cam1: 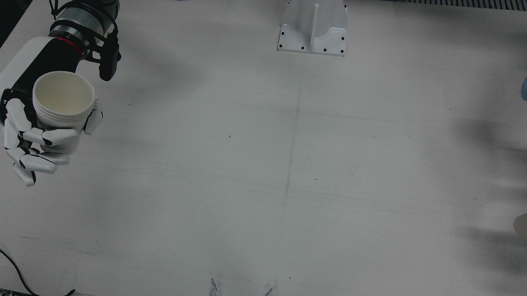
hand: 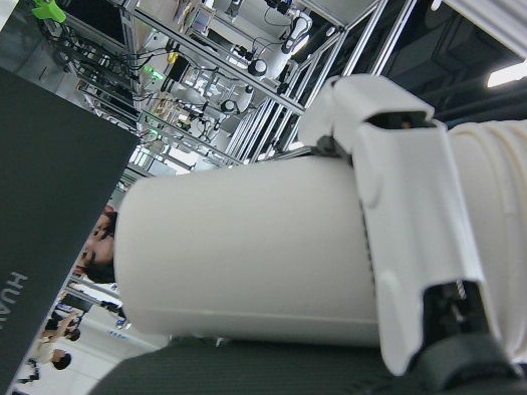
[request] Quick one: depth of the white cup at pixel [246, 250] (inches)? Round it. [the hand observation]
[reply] I'd say 4 inches.
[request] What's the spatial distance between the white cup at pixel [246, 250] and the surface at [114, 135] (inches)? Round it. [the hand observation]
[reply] Around 20 inches, point to point.
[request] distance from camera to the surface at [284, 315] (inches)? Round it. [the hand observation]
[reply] Maybe 4 inches.
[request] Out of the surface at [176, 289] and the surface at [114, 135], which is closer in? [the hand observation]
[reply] The surface at [176, 289], I think.
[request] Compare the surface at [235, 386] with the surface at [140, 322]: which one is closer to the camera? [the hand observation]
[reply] Looks like the surface at [235, 386].
